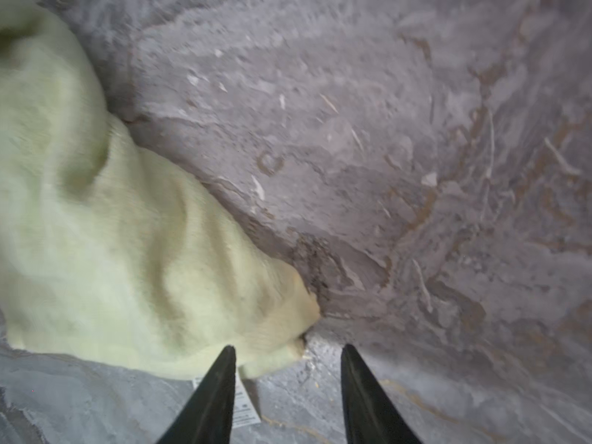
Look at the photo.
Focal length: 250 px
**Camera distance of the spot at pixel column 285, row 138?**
0.124 m

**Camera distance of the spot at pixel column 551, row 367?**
0.103 m

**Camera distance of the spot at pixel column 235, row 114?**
0.129 m

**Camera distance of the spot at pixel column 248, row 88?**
0.127 m

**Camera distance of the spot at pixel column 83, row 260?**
0.122 m

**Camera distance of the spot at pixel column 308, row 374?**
0.129 m

